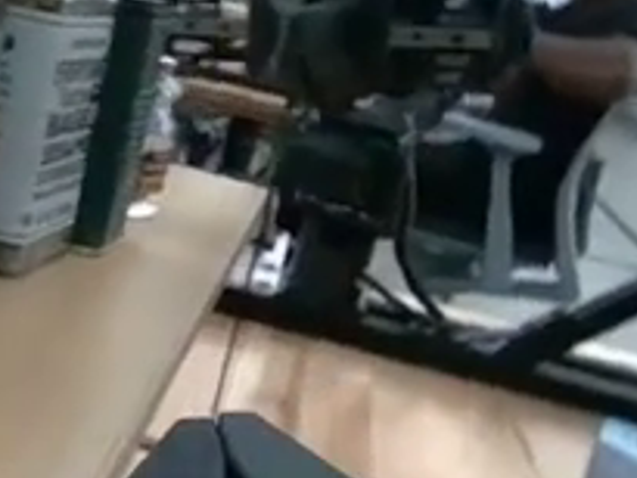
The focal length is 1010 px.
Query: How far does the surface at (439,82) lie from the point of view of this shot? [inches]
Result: Its depth is about 22.1 in.
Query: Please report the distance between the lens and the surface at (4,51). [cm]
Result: 23.4 cm or so.
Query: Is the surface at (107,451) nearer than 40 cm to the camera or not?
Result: Yes.
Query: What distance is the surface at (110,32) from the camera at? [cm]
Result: It's roughly 28.5 cm from the lens.
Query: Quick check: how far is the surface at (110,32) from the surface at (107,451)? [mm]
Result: Estimated: 136 mm.
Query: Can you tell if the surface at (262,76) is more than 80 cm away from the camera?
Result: No.
